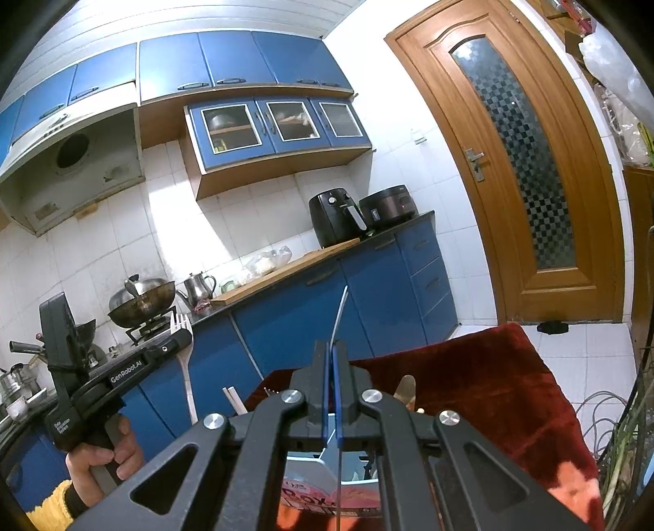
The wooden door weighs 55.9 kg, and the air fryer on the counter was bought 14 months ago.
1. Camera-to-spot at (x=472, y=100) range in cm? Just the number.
86.1
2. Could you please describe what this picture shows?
It is a wide-angle view of a kitchen with blue cabinets, white tiled walls and a wooden door, with black gripper parts and a dark red cloth in the foreground.
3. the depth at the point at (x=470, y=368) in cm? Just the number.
32.9
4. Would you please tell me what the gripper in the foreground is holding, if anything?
It doesn't appear to be holding anything.
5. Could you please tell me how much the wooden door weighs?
55.9 kg
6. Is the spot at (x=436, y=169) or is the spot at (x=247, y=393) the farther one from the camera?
spot at (x=436, y=169)
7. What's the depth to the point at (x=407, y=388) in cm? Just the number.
15.8
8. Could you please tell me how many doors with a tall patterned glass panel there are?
Just one
